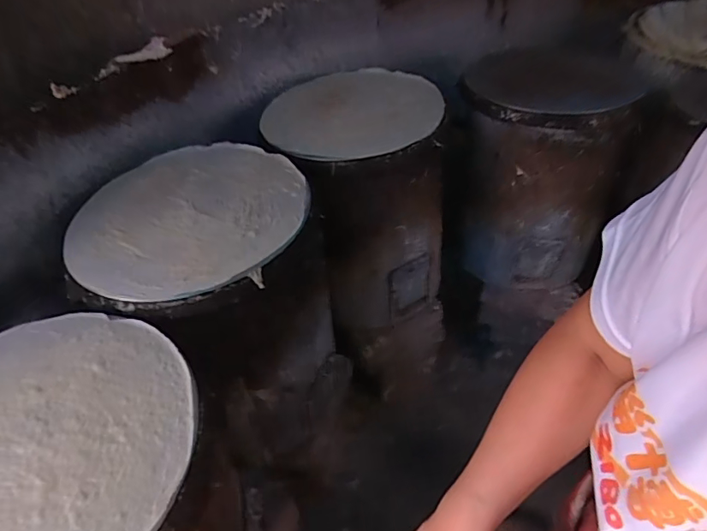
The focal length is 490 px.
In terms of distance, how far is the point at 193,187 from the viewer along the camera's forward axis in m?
0.801

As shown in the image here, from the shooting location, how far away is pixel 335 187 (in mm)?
889

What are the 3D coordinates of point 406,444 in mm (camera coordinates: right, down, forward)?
(156, 519, 1414)

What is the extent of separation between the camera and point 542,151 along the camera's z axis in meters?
1.004

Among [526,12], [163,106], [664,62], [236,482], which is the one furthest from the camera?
[526,12]

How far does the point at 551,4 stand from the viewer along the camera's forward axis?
1427mm

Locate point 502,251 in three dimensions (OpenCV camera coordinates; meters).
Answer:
(0.380, -0.036, 1.237)

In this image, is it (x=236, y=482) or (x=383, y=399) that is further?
(x=383, y=399)

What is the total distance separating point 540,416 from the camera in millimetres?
375

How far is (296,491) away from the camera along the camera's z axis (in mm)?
1250

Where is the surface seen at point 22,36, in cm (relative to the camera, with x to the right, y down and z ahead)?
(-86.6, -59.9, 127.2)

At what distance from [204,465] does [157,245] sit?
1.118ft

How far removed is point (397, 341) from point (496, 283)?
313 mm

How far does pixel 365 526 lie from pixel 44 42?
1.519 m

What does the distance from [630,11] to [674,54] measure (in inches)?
10.82

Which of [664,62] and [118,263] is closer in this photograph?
[118,263]

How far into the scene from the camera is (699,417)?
0.803ft

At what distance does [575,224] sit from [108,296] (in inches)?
39.32

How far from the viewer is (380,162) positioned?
89.2 cm

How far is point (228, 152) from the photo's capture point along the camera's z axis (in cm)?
89.3

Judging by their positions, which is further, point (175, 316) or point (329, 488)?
point (329, 488)

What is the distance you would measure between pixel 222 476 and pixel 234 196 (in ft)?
1.344

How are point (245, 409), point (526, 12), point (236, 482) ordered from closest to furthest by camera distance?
point (236, 482) → point (245, 409) → point (526, 12)
